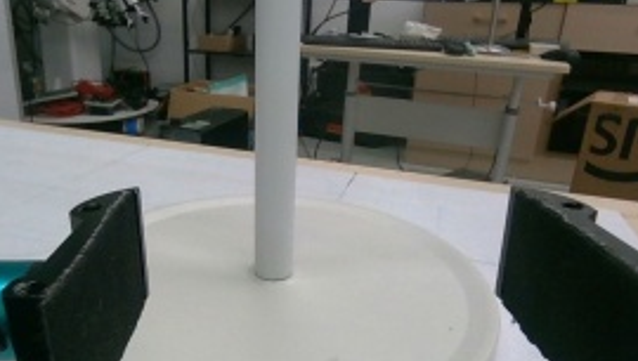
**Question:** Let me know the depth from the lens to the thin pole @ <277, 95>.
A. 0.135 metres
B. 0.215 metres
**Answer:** B.

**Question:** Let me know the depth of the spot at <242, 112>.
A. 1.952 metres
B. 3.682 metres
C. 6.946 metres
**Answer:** A.

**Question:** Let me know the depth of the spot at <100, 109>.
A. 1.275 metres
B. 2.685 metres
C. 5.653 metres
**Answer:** B.

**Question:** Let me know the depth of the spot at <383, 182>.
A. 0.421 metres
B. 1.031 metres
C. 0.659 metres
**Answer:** A.

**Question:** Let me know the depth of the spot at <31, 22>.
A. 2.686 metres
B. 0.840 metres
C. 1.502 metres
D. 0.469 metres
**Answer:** A.

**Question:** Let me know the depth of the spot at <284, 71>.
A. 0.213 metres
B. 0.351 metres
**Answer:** A.

